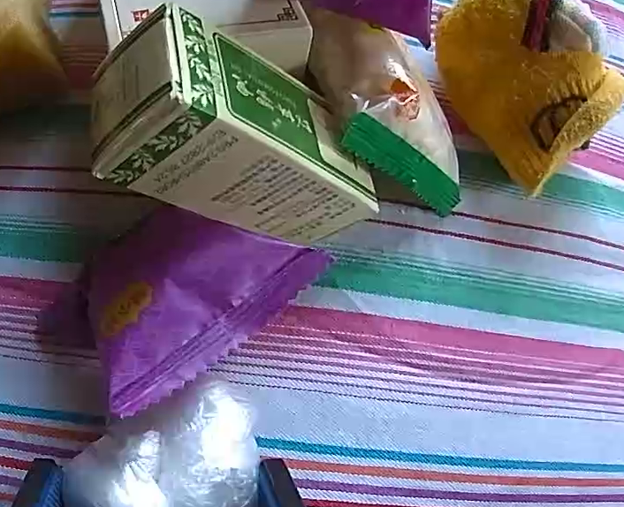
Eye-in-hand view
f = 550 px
Input: Checking: how far is point (407, 319) from my camera right now? Reply in plain English.
Output: The z-distance from the camera to point (407, 319) is 5.9 in.
Input: What depth does the camera see point (534, 389) at? Reply in plain English.
Output: The range from the camera to point (534, 389) is 5.9 in.
Input: Point (534, 389) is how far from point (240, 78)? Reply in plain English.
Output: Point (240, 78) and point (534, 389) sit about 4.6 in from each other.
Input: Which is further off, point (262, 166) or point (598, 312)? Reply in plain English.
Output: Comparing how far point (262, 166) and point (598, 312) are from the camera, the farther is point (598, 312).
Input: What's the distance from my viewpoint to point (553, 279)? Reply in plain English.
Output: The photo places point (553, 279) at a depth of 6.3 in.
Input: What's the z-distance of point (240, 78) from the camera? Reply in plain English.
Output: The distance from the camera to point (240, 78) comes out to 4.4 in.
Input: How far away does point (513, 497) sit from the point where this was shot? Reply in plain English.
Output: The estimated depth of point (513, 497) from the camera is 5.5 in.
